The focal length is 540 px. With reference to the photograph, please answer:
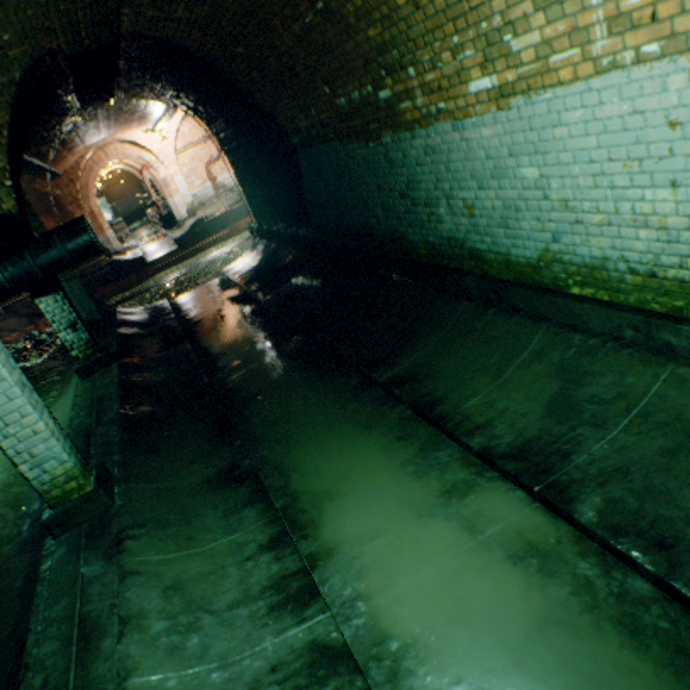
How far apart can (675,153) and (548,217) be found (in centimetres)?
126

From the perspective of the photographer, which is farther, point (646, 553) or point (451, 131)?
point (451, 131)

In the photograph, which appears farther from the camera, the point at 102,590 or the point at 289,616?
the point at 102,590

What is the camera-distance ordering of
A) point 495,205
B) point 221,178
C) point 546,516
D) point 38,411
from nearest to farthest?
point 546,516, point 38,411, point 495,205, point 221,178

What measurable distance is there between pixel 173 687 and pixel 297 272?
28.7 feet

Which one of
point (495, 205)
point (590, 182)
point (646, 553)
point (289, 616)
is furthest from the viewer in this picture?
point (495, 205)

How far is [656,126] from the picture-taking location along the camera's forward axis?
11.9 feet

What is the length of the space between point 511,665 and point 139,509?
3.49 metres

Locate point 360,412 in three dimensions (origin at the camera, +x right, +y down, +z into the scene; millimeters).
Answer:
(143, 766, 5862)

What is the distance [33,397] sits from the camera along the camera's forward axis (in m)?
4.70

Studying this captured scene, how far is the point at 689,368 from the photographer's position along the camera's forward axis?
12.8ft

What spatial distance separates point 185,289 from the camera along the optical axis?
88.4 ft

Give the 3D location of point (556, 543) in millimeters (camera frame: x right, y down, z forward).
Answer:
(1361, 1307, 3525)

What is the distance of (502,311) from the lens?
5.71 meters

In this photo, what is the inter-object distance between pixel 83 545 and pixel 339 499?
234 centimetres

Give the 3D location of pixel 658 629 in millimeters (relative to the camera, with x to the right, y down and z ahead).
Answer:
(1629, 1504, 2834)

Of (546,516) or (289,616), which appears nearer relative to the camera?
(289,616)

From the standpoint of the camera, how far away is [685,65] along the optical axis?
332 cm

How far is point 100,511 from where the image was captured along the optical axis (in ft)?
16.0

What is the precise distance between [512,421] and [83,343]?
757 cm

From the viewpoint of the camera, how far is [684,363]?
3.98m

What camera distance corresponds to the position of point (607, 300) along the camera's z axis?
4.64 m

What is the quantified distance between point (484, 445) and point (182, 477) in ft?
10.2
